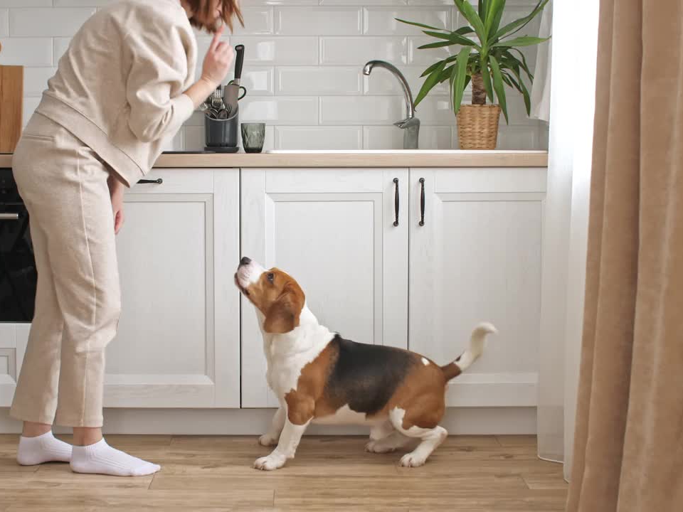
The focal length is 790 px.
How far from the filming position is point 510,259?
2.46m

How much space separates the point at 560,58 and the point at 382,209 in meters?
0.66

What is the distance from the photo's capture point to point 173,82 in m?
2.00

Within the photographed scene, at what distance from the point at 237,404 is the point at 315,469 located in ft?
1.24

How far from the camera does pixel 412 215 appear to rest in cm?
243

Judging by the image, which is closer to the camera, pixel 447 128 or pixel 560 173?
pixel 560 173

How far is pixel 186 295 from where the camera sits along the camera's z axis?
7.89 ft

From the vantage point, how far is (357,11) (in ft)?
9.73

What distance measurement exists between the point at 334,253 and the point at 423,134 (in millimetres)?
805

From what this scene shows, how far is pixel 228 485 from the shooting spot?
6.72 feet

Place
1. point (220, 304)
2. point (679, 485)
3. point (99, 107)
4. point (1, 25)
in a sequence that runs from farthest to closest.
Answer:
1. point (1, 25)
2. point (220, 304)
3. point (99, 107)
4. point (679, 485)

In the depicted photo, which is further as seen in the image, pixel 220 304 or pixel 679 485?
pixel 220 304

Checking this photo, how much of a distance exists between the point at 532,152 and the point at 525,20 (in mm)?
551

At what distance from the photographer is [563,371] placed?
2.26m

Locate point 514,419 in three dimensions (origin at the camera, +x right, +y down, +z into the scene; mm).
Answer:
(544, 516, 2545)

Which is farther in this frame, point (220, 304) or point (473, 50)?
point (473, 50)

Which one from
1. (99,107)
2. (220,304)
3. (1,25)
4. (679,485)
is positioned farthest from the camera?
(1,25)

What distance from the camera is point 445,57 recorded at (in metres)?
3.00

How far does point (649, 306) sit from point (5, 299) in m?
1.87

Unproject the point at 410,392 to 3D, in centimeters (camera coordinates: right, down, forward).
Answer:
(19, 38, 224)

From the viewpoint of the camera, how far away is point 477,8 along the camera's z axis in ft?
9.59

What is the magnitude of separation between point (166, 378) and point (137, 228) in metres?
0.47

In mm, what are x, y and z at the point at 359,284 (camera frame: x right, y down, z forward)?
(55, 86, 2436)
